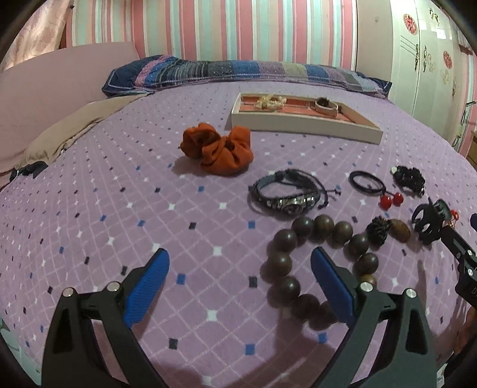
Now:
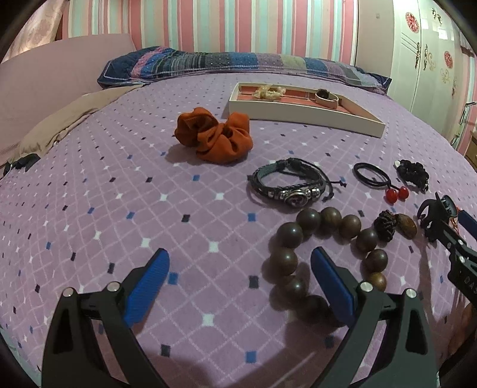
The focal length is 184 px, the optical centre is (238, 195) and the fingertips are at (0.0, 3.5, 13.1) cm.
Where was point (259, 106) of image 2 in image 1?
[261, 118]
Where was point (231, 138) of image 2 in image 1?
[233, 151]
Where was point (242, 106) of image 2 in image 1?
[244, 119]
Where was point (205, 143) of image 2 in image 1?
[209, 157]
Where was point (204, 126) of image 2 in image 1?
[208, 141]
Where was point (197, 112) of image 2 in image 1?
[202, 128]
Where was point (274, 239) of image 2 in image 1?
[271, 244]
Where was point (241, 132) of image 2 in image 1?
[242, 145]
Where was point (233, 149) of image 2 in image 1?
[235, 161]
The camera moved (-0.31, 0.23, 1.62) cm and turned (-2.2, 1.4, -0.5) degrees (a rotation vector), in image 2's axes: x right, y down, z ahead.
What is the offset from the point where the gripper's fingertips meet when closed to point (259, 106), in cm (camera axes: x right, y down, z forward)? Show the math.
Same point in image 1: (261, 118)
Lens distortion: small
With the camera's turn undone = (261, 118) rotated by (2.2, -1.4, 0.5) degrees = (258, 110)
Parallax in y = 110 - 106 = 4 px, too small to triangulate
Depth by eye ≈ 29.4 cm
Right of the camera ≈ 3.7 cm
Down from the camera ≈ -15.6 cm
Offset = (right, down, depth) - fingertips = (3.7, -15.6, 29.4) - (0.0, 3.5, 13.1) = (3.7, -19.1, 16.3) cm
Would the fingertips close on that exact spot? no
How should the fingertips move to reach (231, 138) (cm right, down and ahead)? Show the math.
Same point in image 1: (233, 151)
Lens distortion: small
With the camera's turn undone = (233, 151) rotated by (2.2, -1.4, 0.5) degrees = (229, 143)
Parallax in y = 143 - 138 = 5 px, too small to triangulate
Depth by eye ≈ 18.8 cm
Right of the camera ≈ -0.8 cm
Down from the camera ≈ -6.1 cm
Offset = (right, down, depth) - fingertips = (-0.8, -6.1, 18.8) - (0.0, 3.5, 13.1) = (-0.8, -9.6, 5.7) cm
Would the fingertips close on that exact spot? no
